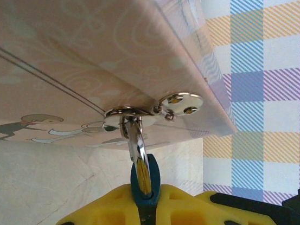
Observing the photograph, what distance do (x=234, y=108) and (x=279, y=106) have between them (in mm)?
122

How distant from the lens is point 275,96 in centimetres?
60.5

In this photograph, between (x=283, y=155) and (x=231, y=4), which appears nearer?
(x=283, y=155)

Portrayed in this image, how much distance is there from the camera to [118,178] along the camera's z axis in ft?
0.798

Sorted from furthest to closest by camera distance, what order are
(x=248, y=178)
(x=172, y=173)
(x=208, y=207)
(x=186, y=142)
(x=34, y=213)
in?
(x=248, y=178) → (x=186, y=142) → (x=172, y=173) → (x=34, y=213) → (x=208, y=207)

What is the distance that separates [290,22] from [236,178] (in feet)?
1.533

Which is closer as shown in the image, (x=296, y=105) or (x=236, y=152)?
(x=296, y=105)

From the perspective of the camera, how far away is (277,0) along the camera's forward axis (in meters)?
0.595

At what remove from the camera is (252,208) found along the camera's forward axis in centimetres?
9.6

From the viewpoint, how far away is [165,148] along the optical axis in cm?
37.3

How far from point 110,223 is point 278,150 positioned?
2.161 ft

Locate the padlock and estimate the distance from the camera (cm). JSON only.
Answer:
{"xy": [144, 178], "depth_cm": 7.8}

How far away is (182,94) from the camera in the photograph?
7.5 cm

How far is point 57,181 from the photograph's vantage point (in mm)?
167

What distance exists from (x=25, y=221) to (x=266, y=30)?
2.288 feet

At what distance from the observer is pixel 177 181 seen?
0.428 m

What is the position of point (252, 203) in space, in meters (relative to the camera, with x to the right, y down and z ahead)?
(0.048, 0.043, 0.098)

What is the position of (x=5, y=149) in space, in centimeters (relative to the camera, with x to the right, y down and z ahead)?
(-9.2, 2.3, 13.3)
